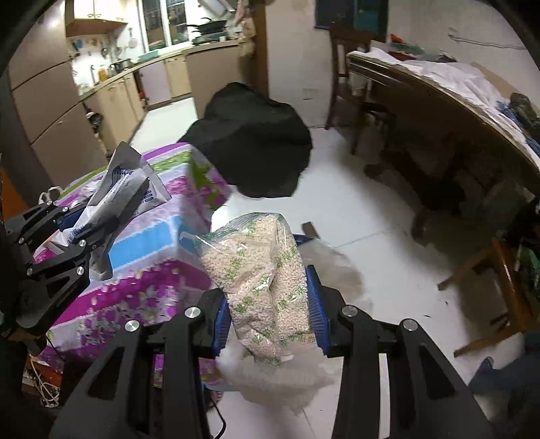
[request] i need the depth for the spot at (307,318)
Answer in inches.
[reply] ~3.9 inches
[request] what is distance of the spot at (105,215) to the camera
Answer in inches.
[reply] ~5.7 inches
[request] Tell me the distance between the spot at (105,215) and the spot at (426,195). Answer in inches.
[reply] ~46.3 inches
